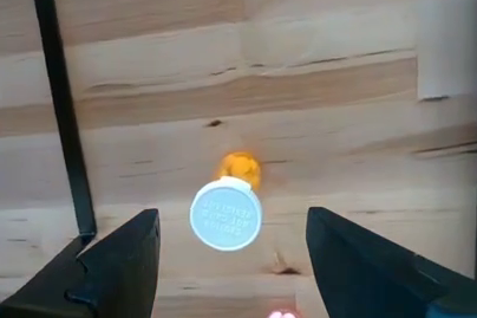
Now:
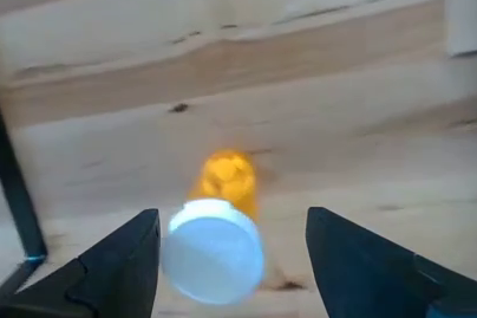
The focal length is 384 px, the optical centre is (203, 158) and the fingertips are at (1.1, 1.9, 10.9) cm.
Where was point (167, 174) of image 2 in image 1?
[199, 173]
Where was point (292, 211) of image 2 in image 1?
[294, 209]
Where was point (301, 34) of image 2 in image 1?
[310, 75]
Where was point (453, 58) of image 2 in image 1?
[422, 101]
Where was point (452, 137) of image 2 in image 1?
[420, 160]
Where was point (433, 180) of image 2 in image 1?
[405, 192]
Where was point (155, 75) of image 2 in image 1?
[198, 97]
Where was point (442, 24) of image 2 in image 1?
[414, 76]
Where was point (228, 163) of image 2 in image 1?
[245, 161]
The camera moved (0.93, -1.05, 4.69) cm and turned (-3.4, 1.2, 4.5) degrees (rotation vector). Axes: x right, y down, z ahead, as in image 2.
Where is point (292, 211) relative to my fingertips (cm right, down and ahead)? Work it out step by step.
Same point in image 1: (294, 209)
Lens distortion: small
Corrected for the turn = (294, 209) rotated by (3.4, -1.2, -4.5) degrees = (288, 179)
Shift in y = 179 - 211 = -32 px
Pixels from centre = 179 - 158 = 21 px
Depth = (focal length · move down - pixels from centre · move ahead) / shift = (384 · (-1.05) - 21 · 4.69) / (-32) = (-403.2 - 98.49) / (-32) = -501.69 / (-32) = 15.7 cm
Right of the camera = (x - centre x) · depth / focal length = (292 - 203) · 15.7 / 384 = 3.6 cm
Down from the camera = (y - centre y) · depth / focal length = (211 - 158) · 15.7 / 384 = 2.2 cm
Offset = (right, down, depth) - fingertips = (3.6, 2.2, 15.7) - (1.1, 1.9, 10.9) = (2.5, 0.3, 4.8) cm
Between the fingers? no
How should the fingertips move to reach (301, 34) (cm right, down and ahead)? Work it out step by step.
Same point in image 1: (310, 75)
Lens distortion: small
Corrected for the turn = (310, 75) rotated by (3.4, -1.2, -4.5) degrees = (295, 43)
Shift in y = 43 - 34 = 9 px, too small to triangulate
Depth by eye ≈ 13.9 cm
Right of the camera = (x - centre x) · depth / focal length = (301 - 203) · 13.9 / 384 = 3.5 cm
Down from the camera = (y - centre y) · depth / focal length = (34 - 158) · 13.9 / 384 = -4.5 cm
Offset = (right, down, depth) - fingertips = (3.5, -4.5, 13.9) - (1.1, 1.9, 10.9) = (2.4, -6.4, 3.0) cm
Between the fingers? no
